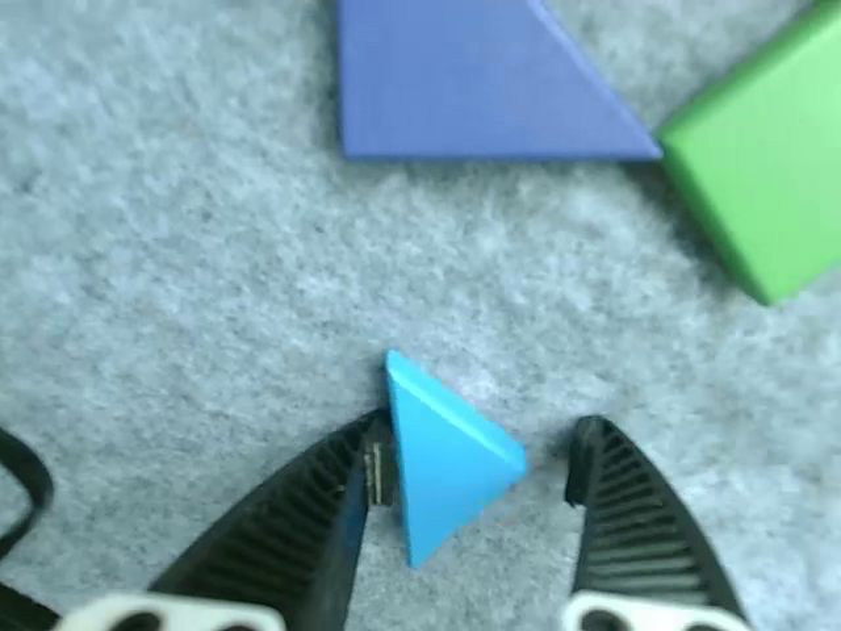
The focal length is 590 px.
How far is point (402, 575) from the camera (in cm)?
13.1
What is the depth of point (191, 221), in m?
0.10
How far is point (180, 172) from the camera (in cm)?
9.4
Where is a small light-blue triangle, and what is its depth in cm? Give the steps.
Position in the image: (446, 463)
Opposite edges: (398, 459), (519, 445)
Size in the image = sqrt((519 - 398)^2 + (459 - 445)^2) = 122 px
True size: about 2.4 cm
Distance = focal length * true size / size in the image = 590 * 2.4 / 122 = 11.6 cm
